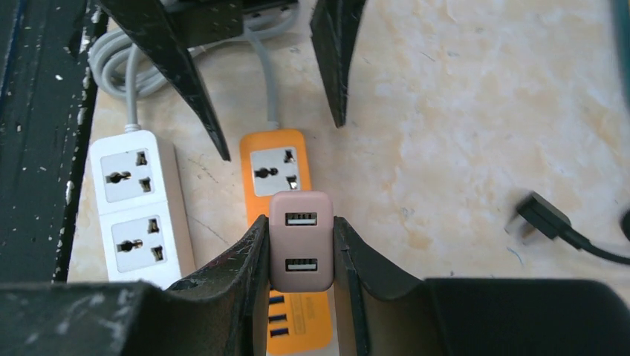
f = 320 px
Does the camera see the spot at pixel 332,90 from a shorter distance than the spot at pixel 461,137? Yes
How far off is the spot at pixel 520,214 from the spot at pixel 53,166 in m? A rough figure will do. I get 0.37 metres.
Compute the depth of the spot at pixel 53,166 in camera coordinates. Answer in m. A rough figure will do. Close to 0.26 metres.
What's the camera's distance to the spot at pixel 520,214 in m? A rough figure will do. Depth: 0.25 metres.
